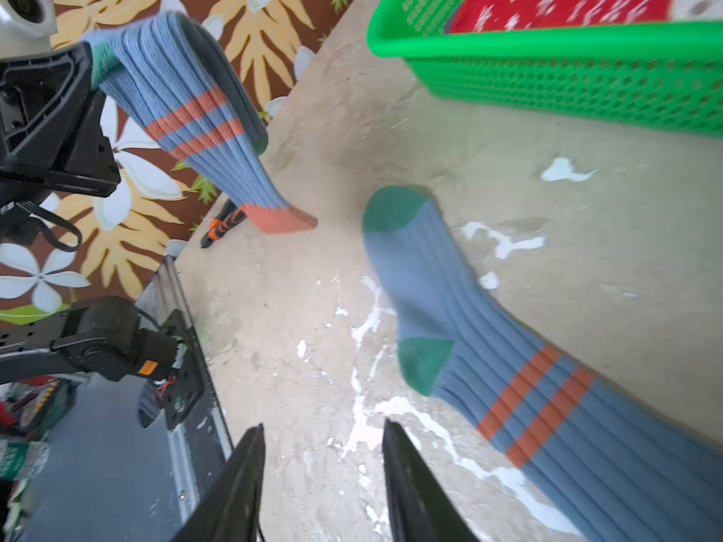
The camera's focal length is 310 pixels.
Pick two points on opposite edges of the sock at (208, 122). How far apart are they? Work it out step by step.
Real span ≈ 6.6 cm
Endpoints: (175, 156), (242, 87)
Apparent span = √((242 - 175)² + (156 - 87)²) = 96 px
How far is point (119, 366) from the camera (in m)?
0.386
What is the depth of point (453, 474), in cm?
20.1
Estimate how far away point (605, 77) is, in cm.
18.6
